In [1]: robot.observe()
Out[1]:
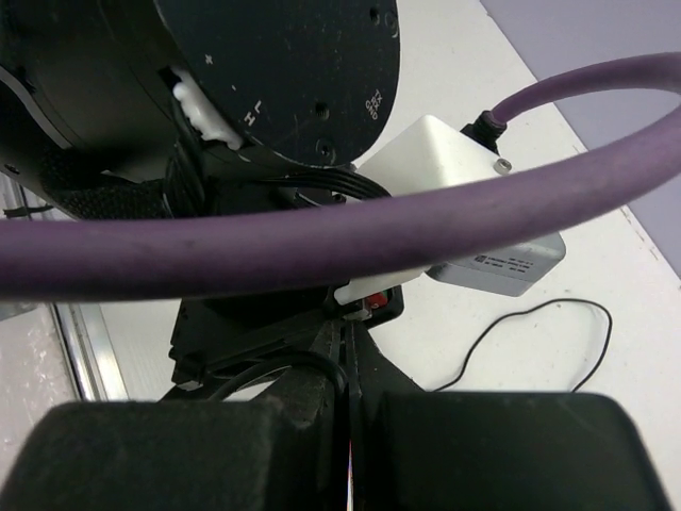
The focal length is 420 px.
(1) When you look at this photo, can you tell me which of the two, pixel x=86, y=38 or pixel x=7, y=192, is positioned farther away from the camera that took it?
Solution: Pixel x=7, y=192.
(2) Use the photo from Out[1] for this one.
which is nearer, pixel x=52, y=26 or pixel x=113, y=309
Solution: Pixel x=52, y=26.
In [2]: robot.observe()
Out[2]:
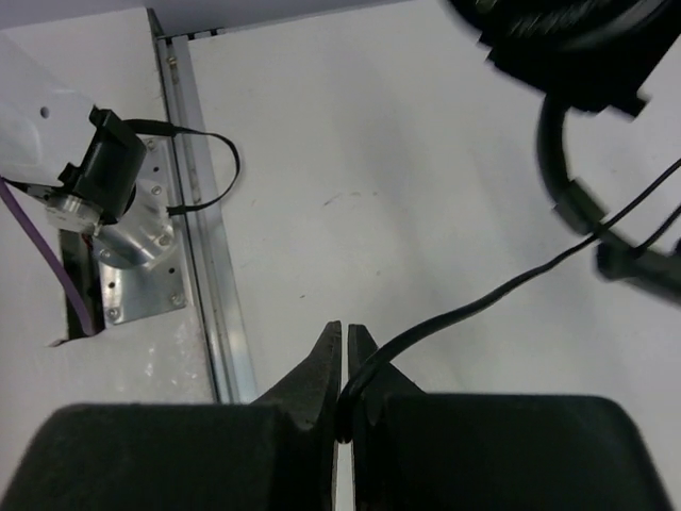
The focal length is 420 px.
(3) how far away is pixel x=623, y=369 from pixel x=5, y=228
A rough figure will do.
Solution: 65 cm.
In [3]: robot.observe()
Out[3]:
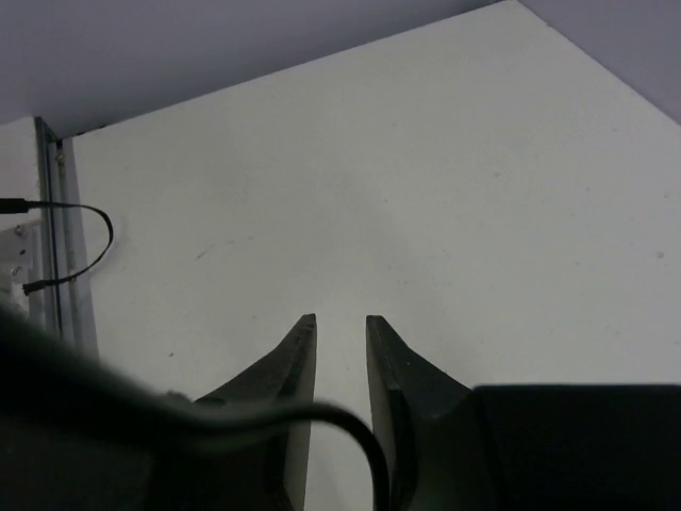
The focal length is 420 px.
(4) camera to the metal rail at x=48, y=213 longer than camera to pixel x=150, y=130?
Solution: No.
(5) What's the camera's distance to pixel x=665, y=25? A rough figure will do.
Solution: 48 cm.
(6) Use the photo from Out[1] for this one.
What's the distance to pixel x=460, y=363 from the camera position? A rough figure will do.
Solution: 47 cm.
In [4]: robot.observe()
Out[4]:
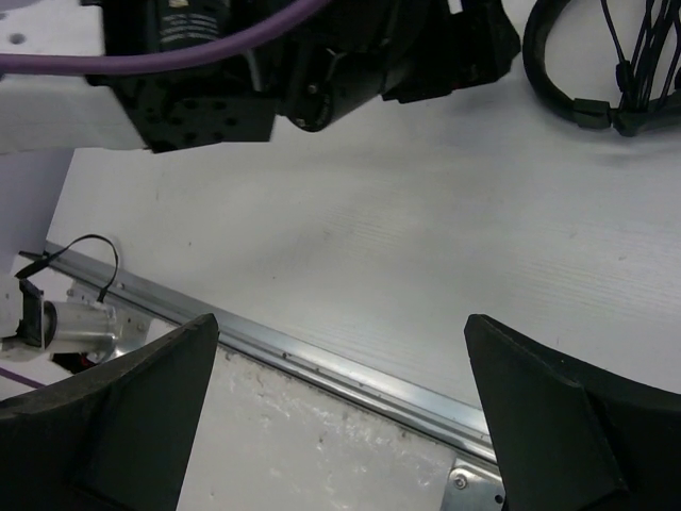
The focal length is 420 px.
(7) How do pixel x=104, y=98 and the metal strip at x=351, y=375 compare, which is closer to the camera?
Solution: Pixel x=104, y=98.
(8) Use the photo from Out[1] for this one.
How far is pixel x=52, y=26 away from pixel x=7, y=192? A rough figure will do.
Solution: 47 cm.
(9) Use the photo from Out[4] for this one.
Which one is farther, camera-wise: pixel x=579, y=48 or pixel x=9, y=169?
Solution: Pixel x=9, y=169.
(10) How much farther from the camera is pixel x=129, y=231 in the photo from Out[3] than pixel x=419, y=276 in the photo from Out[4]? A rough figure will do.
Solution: 7 cm.
